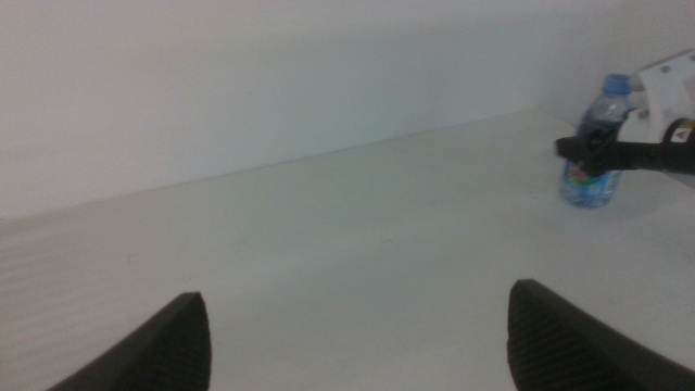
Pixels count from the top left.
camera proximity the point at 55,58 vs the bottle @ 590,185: the point at 55,58
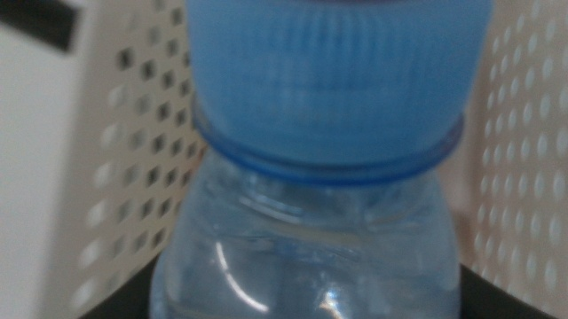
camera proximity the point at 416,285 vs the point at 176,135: the point at 416,285
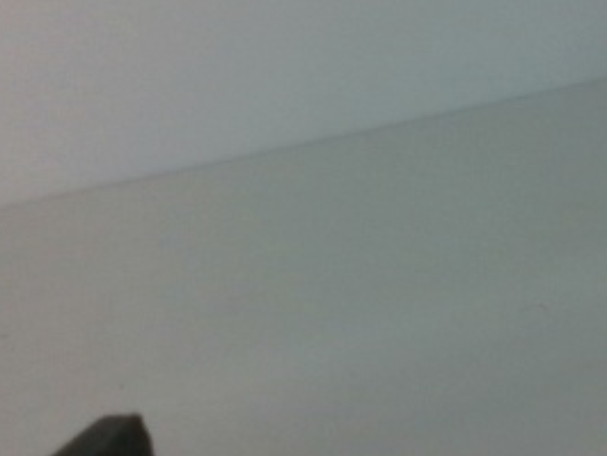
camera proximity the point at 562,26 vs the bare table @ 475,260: the bare table @ 475,260
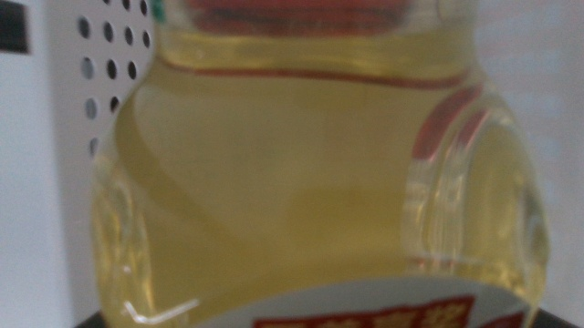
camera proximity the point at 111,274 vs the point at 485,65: the point at 111,274
